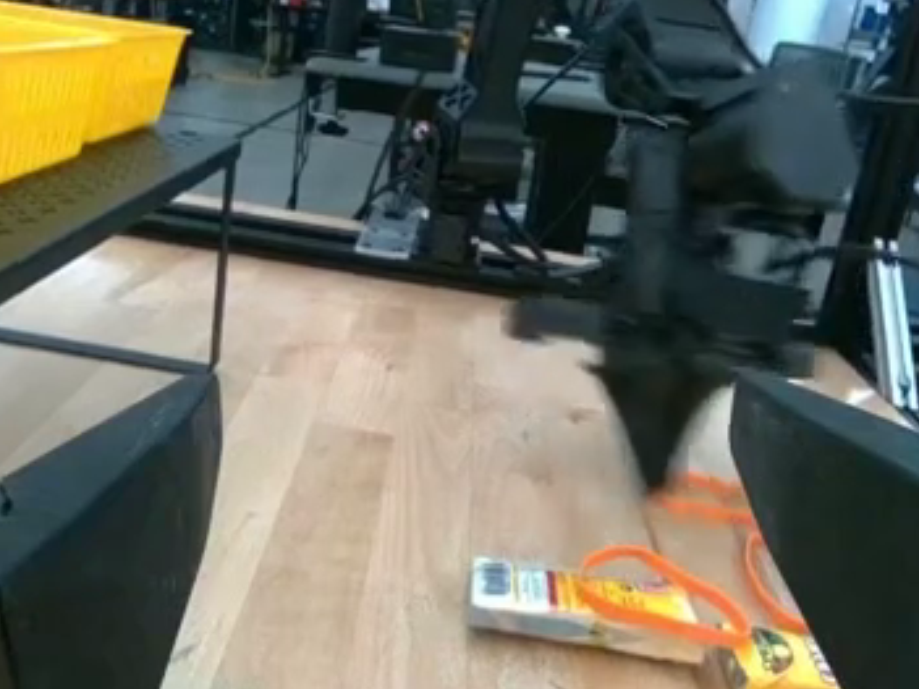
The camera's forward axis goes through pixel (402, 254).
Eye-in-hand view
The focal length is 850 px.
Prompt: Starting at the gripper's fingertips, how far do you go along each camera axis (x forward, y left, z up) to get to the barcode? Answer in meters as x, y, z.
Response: 0.253, -0.030, -0.116

